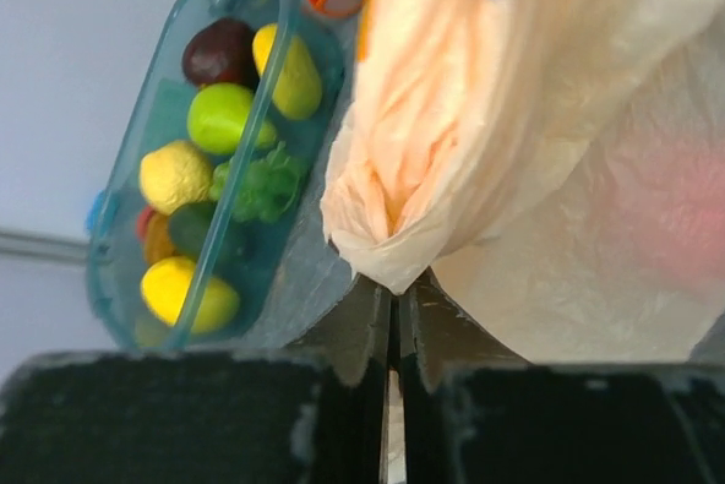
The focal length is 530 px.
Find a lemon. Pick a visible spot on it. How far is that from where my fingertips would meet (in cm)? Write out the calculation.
Where the fingertips would meet: at (398, 257), depth: about 14.9 cm
Lemon: at (174, 174), depth: about 52.6 cm
Forward = object depth - fingertip depth = 52.6 - 14.9 = 37.7 cm
Right of the fingertips: about -22.8 cm
Down from the fingertips: about -3.6 cm
Straight-line distance = sqrt(forward^2 + right^2 + down^2) = sqrt(37.7^2 + (-22.8)^2 + (-3.6)^2) = 44.2 cm
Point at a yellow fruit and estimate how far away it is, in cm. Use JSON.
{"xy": [168, 276], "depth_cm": 49.5}
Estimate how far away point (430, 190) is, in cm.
10.1
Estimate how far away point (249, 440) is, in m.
0.03
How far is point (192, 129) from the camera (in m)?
0.49
